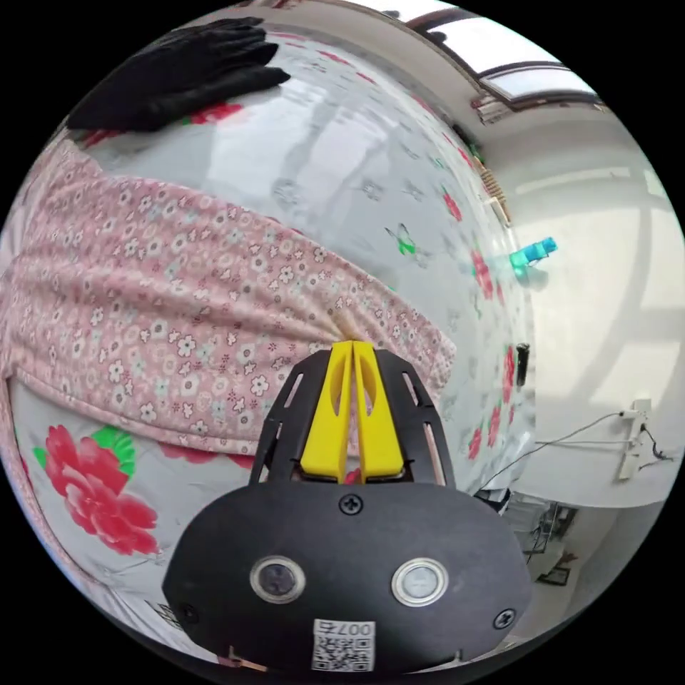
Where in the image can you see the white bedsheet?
(335, 164)

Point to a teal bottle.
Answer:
(531, 252)

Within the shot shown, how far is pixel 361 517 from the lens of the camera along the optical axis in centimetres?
4.0

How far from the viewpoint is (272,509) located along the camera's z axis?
42 mm

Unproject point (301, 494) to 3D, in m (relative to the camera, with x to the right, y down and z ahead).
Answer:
(-0.011, 0.040, 0.046)

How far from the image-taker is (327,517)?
0.041 m

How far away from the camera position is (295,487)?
4.7 cm

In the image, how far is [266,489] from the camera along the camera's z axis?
0.047 metres

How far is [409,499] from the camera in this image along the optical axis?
43 millimetres

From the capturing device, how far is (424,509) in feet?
0.132

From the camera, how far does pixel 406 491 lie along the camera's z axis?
0.045 meters
